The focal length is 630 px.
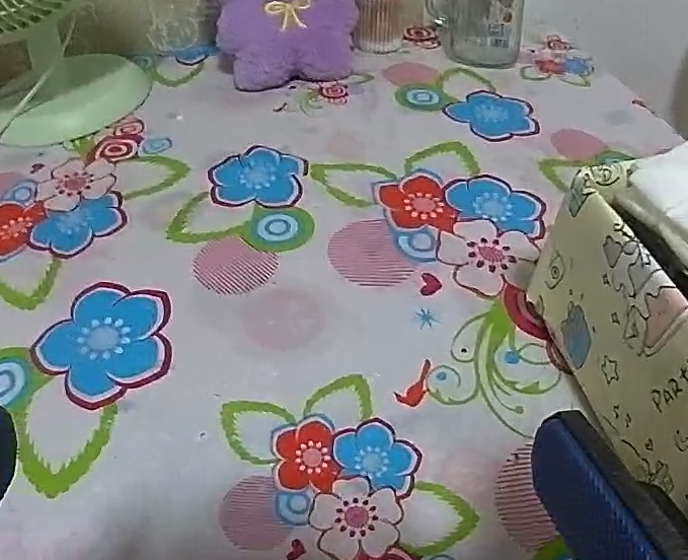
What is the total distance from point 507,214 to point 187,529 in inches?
11.49

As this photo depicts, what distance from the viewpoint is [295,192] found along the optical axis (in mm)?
445

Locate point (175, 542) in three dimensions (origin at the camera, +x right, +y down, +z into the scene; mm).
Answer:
(-71, 117, 251)

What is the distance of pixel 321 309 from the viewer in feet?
1.18

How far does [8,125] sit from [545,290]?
0.48 meters

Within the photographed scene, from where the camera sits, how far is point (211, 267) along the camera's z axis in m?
0.38

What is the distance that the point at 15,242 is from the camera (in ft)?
1.31

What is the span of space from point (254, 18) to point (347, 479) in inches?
16.82

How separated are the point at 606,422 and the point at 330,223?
22.2 cm

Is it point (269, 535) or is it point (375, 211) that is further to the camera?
point (375, 211)

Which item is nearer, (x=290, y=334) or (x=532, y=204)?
(x=290, y=334)

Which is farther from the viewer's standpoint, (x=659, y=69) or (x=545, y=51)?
(x=659, y=69)

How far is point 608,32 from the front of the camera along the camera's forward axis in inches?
30.28

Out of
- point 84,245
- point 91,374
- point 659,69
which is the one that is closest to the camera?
point 91,374

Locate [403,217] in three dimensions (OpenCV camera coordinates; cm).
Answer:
(4.1, -4.2, 42.1)

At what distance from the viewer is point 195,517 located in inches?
10.29

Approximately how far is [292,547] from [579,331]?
6.68 inches

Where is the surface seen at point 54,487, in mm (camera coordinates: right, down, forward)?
(-136, 103, 266)

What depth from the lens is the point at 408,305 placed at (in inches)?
14.19

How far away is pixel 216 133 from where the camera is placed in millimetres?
510

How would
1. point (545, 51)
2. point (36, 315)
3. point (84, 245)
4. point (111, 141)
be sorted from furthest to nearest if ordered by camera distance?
point (545, 51) > point (111, 141) > point (84, 245) > point (36, 315)

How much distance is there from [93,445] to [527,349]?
0.23 metres

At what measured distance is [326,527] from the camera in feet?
0.85
